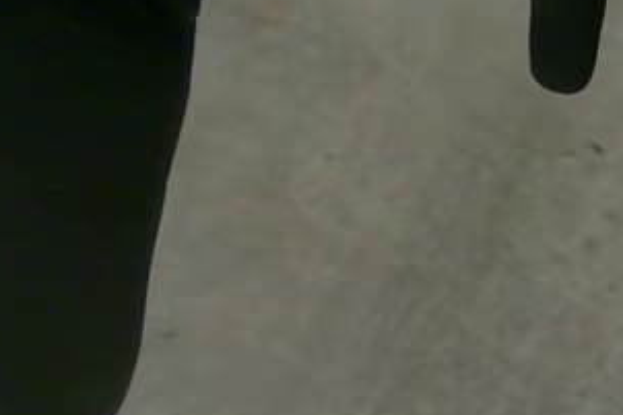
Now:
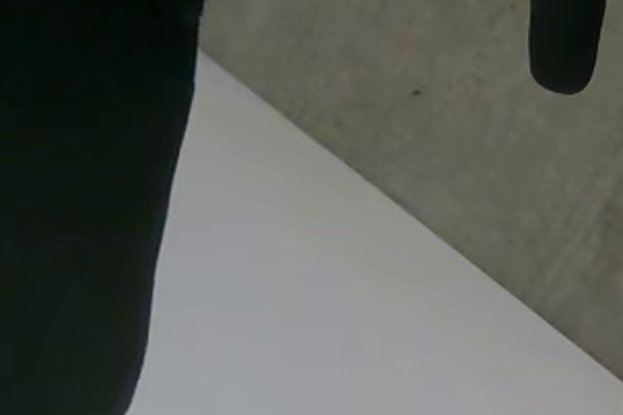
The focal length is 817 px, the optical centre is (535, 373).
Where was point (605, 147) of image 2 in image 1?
[360, 379]
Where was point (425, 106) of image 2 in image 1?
[179, 346]
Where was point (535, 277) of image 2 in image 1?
out of view
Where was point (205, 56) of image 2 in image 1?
out of view
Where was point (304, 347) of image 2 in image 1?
out of view
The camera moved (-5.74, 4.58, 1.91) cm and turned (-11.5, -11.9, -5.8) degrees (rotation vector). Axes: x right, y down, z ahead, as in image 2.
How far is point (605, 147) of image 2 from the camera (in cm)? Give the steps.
Match in image 1: (360, 379)
Lens distortion: small
With the camera's turn undone = (360, 379) rotated by (11.5, 11.9, 5.8) degrees = (539, 205)
Shift in x = 539 - 605 = -66 px
Pixels from centre = 539 - 535 = 4 px
Depth = (focal length · move right - pixels from centre · move ahead) / shift = (817 · (-5.74) - 4 · 1.91) / (-66) = (-4689.58 - 7.64) / (-66) = -4697.22 / (-66) = 71.2 cm
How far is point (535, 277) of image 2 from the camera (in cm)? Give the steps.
Match in image 1: out of view, so can't triangulate
Depth by eye ≈ 74.8 cm
